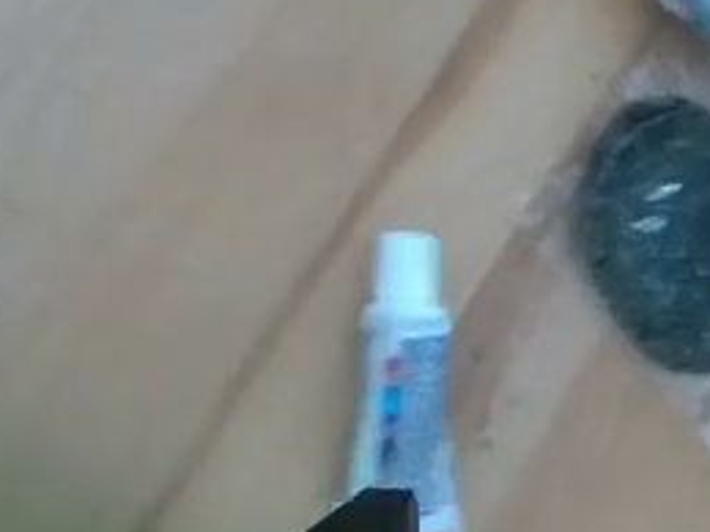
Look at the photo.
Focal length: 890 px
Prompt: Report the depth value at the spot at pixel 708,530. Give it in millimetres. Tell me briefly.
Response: Somewhere near 301 mm.

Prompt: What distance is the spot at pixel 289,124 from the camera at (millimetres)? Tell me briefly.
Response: Depth: 256 mm.

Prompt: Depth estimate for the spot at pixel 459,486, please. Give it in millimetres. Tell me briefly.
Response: It's 273 mm away.

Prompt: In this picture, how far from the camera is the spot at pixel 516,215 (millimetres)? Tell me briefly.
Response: Roughly 276 mm.

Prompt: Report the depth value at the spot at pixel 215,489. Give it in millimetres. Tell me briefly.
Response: The spot at pixel 215,489 sits about 252 mm away.

